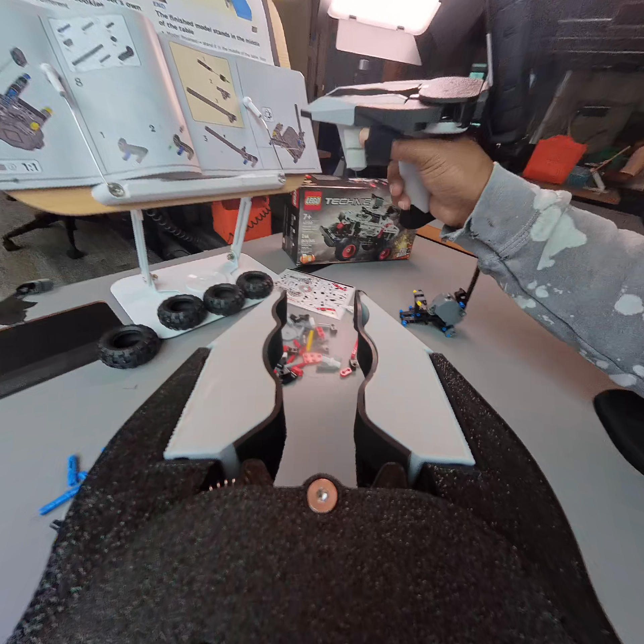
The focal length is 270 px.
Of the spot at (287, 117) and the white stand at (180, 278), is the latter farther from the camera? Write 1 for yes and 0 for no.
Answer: 1
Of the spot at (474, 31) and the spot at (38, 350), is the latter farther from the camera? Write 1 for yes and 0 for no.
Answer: 0
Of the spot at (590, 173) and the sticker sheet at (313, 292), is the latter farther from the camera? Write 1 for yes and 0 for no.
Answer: 0
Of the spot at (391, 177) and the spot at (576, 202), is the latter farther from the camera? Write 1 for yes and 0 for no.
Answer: 1
